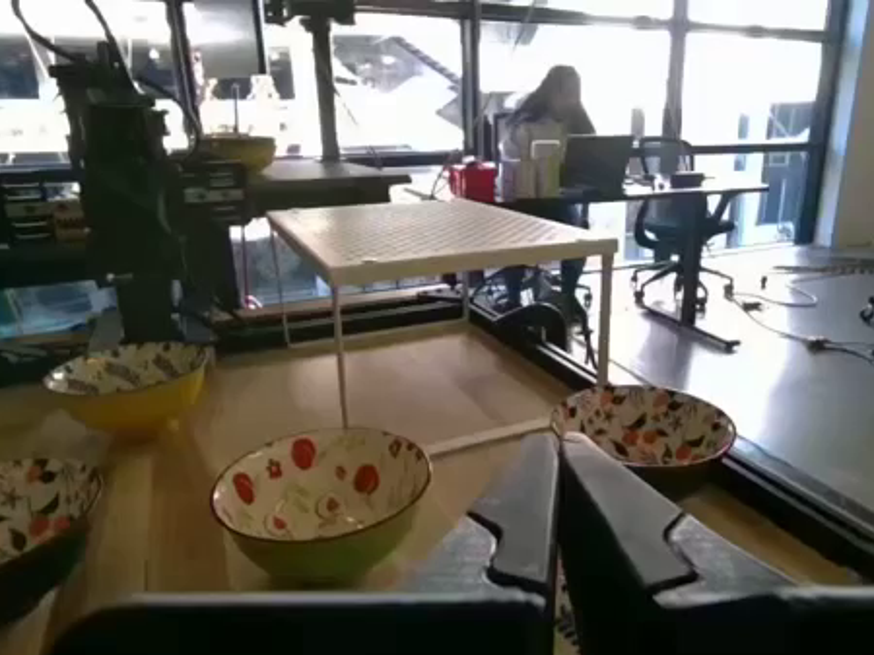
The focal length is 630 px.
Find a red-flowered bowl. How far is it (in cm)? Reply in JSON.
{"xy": [665, 430], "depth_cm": 46.2}
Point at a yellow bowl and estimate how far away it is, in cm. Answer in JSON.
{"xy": [136, 391], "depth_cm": 46.6}
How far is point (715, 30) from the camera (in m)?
4.060
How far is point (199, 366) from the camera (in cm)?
50.8
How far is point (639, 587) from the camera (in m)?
0.062
